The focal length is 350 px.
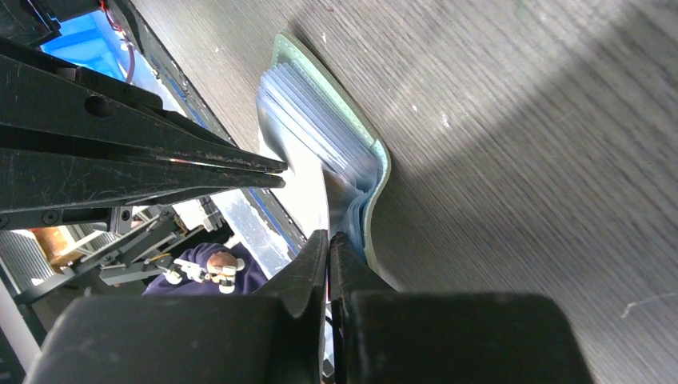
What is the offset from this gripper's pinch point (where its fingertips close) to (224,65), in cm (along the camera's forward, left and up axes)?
(8.1, 7.1, 10.6)

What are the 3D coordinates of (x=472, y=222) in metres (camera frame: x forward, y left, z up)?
(0.115, -0.046, -0.009)

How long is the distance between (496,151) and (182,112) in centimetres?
45.2

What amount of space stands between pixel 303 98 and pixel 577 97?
0.09 m

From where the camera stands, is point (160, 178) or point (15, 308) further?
point (15, 308)

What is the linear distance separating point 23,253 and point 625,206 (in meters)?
4.39

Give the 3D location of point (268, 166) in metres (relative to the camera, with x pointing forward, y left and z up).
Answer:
(0.164, 0.032, 0.014)

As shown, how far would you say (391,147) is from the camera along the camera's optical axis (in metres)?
0.13

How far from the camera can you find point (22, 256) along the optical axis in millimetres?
3224

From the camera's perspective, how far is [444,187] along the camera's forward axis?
11.7cm

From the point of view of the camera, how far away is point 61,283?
128.81 inches

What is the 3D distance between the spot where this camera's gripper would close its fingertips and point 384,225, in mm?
36

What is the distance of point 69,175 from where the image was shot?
12.3 centimetres

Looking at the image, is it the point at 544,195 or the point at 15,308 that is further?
the point at 15,308

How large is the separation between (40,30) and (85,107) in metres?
0.40

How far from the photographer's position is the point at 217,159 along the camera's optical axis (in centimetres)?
15.1

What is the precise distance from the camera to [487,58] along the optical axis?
0.08 metres

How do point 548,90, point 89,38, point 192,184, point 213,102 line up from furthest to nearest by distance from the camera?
point 89,38 → point 213,102 → point 192,184 → point 548,90

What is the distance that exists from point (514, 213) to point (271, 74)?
0.10 meters

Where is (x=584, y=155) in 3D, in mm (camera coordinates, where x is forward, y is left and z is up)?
(73, -53, 9)

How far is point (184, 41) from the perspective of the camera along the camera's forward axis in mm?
277

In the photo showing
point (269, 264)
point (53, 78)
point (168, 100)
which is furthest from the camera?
point (269, 264)

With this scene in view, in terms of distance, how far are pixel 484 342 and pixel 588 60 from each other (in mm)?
60

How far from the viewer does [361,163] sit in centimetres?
13.4

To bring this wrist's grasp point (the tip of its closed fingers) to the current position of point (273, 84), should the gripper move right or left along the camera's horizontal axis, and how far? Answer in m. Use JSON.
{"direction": "left", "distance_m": 0.022}

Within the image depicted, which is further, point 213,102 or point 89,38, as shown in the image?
point 89,38

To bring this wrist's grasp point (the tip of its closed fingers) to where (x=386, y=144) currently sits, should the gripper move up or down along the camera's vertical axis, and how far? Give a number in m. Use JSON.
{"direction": "up", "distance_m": 0.038}
